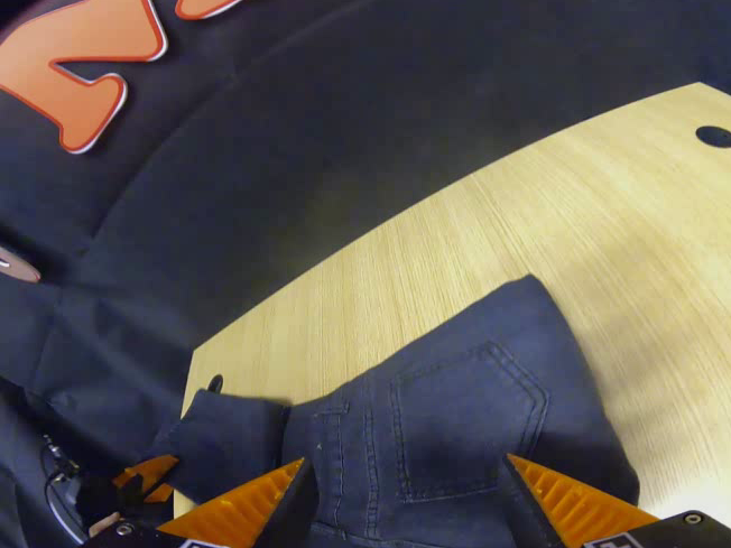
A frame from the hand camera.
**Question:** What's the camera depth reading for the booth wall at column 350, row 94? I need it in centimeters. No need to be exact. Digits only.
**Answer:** 31

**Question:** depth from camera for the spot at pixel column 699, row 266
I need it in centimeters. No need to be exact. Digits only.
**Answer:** 20

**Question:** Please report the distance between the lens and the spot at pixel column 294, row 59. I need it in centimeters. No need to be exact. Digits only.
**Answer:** 27

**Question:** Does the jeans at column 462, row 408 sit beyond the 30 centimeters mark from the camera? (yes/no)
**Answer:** no

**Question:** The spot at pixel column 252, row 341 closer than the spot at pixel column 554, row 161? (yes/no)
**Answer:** no

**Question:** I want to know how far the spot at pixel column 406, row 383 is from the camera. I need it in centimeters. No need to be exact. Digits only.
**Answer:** 25

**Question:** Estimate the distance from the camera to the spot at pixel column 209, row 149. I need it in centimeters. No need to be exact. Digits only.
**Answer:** 32

